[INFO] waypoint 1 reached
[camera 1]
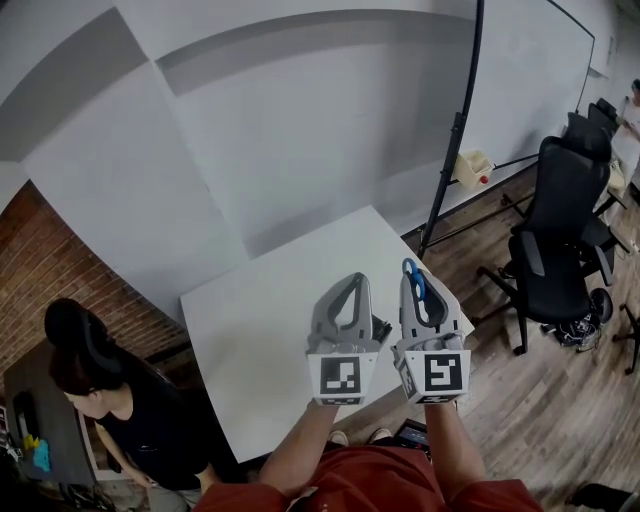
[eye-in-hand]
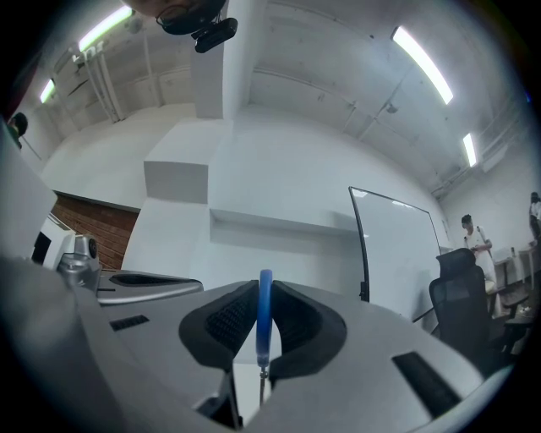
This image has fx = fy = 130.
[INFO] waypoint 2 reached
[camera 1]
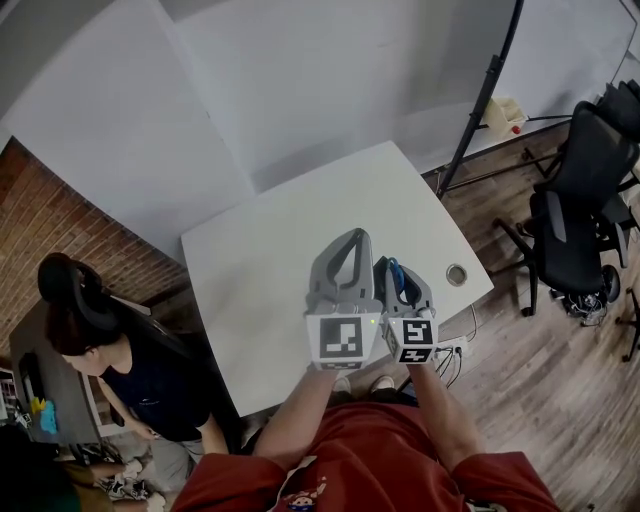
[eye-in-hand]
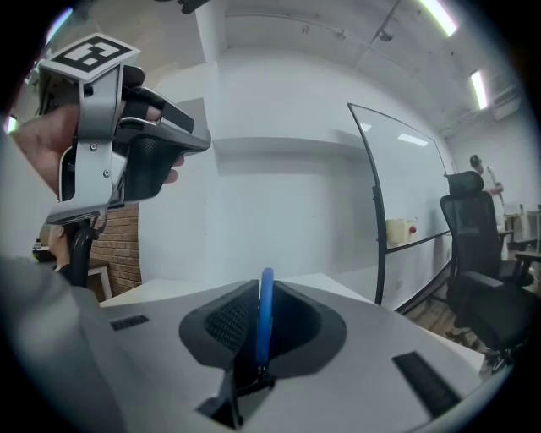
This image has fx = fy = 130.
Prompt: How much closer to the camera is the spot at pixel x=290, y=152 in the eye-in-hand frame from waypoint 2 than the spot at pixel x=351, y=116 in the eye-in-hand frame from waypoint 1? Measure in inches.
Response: 18.8 in

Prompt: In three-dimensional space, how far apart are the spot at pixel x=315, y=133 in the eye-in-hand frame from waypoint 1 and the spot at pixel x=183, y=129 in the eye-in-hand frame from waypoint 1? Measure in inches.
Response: 52.4 in

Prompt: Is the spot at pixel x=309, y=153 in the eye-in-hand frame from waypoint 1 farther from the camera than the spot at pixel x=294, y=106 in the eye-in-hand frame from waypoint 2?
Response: Yep

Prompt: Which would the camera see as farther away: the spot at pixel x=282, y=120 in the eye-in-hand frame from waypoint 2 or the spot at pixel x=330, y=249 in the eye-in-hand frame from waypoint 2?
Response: The spot at pixel x=330, y=249 in the eye-in-hand frame from waypoint 2

